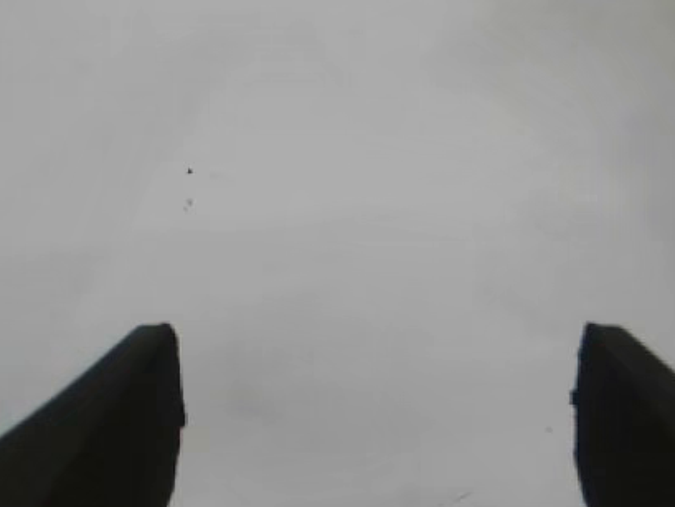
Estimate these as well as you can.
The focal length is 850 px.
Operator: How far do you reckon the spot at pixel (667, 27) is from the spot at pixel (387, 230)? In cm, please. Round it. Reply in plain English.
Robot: As the crow flies, the spot at pixel (667, 27) to the spot at pixel (387, 230) is 22 cm.
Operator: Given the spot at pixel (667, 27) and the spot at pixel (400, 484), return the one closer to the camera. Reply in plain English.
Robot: Of the spot at pixel (667, 27) and the spot at pixel (400, 484), the lower depth value goes to the spot at pixel (400, 484).
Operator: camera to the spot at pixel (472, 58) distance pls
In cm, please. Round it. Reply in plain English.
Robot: The spot at pixel (472, 58) lies at roughly 50 cm from the camera.
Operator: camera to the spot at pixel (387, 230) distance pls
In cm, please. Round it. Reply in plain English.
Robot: Looking through the camera, the spot at pixel (387, 230) is about 44 cm away.
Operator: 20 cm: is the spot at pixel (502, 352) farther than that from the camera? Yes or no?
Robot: yes
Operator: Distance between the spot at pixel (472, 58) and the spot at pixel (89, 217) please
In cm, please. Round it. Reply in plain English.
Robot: Straight-line distance, the spot at pixel (472, 58) to the spot at pixel (89, 217): 24 cm.
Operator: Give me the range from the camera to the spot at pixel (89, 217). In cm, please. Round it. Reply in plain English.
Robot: In this image, the depth of the spot at pixel (89, 217) is roughly 46 cm.
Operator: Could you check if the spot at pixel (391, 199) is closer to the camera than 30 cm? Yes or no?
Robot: no
